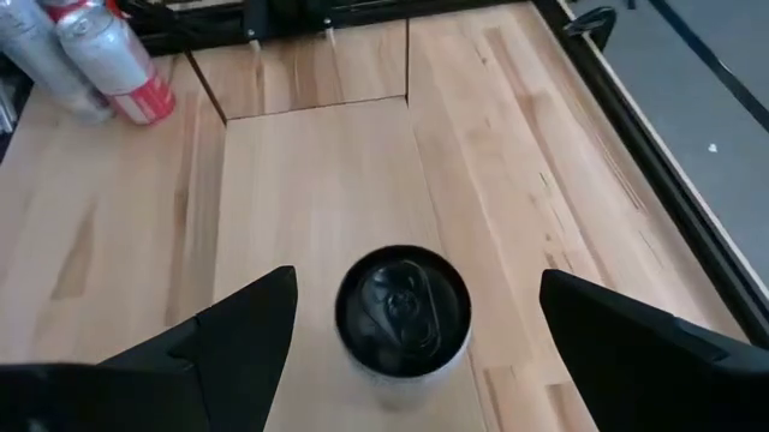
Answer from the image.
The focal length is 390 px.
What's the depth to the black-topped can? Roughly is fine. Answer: 6 inches
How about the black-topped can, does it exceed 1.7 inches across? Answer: Yes
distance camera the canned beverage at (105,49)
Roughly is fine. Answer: 16 inches
